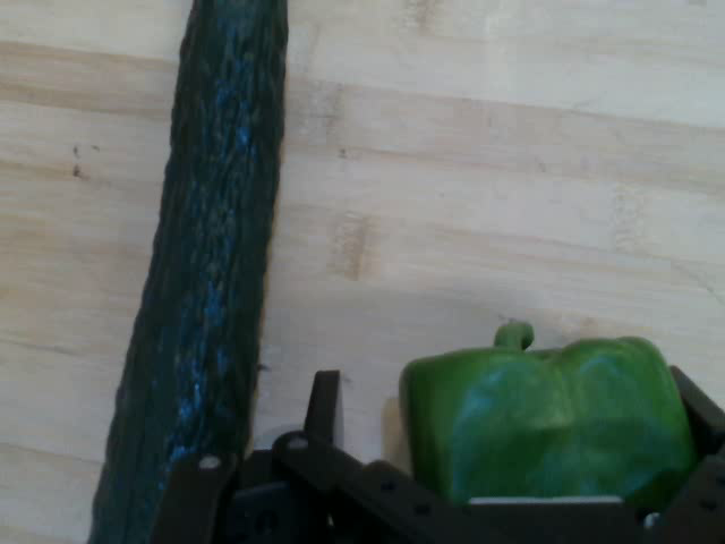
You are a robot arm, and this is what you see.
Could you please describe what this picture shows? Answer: The picture shows a long dark green cucumber and a green bell pepper on a light wooden surface, with a black gripper along the bottom edge.
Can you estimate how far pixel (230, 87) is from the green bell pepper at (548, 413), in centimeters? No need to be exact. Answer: 13 cm.
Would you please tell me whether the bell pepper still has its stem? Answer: Yes, the bell pepper still has its stem.
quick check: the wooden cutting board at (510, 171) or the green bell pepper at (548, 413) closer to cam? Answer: The green bell pepper.
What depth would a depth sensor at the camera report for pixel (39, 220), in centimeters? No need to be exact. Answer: 24 cm.
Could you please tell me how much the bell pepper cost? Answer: I'm sorry, but I can't tell the bell pepper's price from this photo.
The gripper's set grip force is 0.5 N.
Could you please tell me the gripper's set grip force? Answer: The gripper's set grip force is 0.5 N.
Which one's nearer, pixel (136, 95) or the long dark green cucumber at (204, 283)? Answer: The long dark green cucumber at (204, 283).
